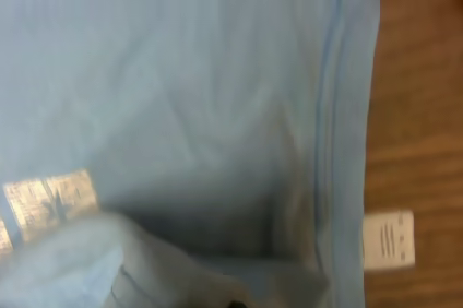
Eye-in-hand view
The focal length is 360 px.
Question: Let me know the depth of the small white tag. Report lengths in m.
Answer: Roughly 0.166 metres.

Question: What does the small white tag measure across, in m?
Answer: Something like 0.023 metres.

